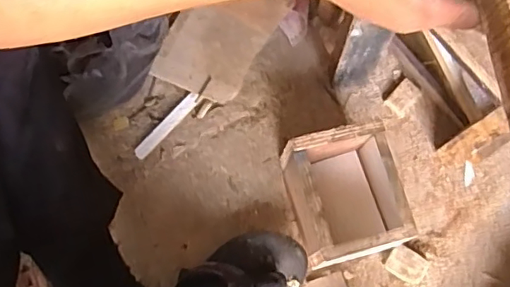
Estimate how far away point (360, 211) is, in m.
0.673
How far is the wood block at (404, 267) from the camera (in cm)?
74.7
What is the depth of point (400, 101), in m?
0.822
